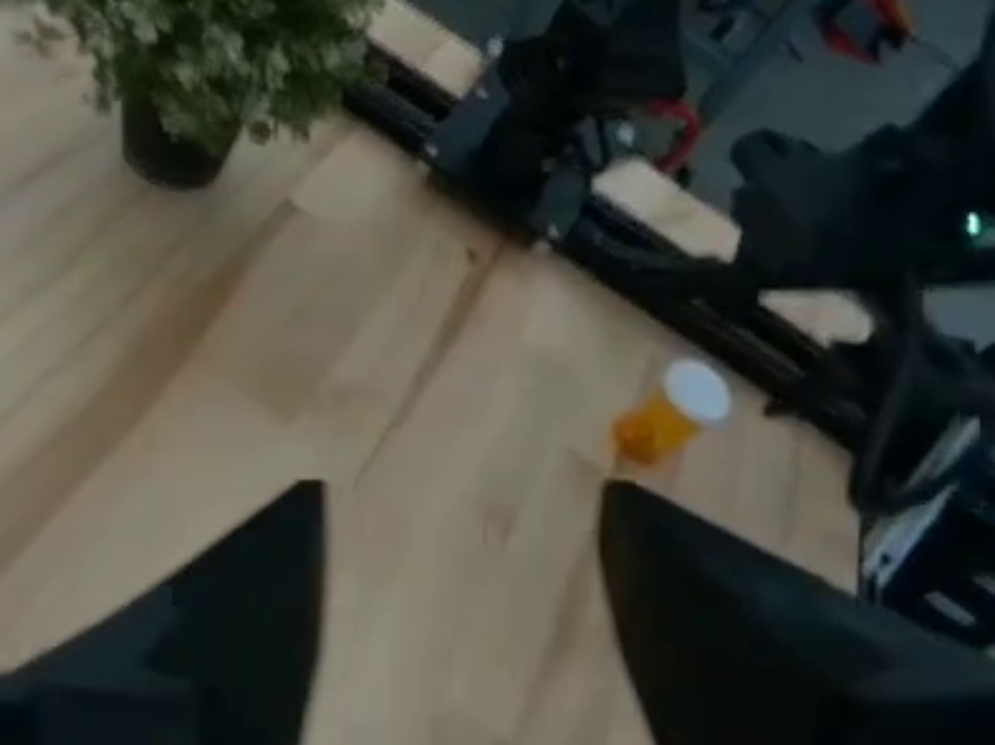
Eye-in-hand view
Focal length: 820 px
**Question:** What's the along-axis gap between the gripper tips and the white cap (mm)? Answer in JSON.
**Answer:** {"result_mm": 380}

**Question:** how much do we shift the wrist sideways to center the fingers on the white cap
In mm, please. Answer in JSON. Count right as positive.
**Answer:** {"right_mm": 170}

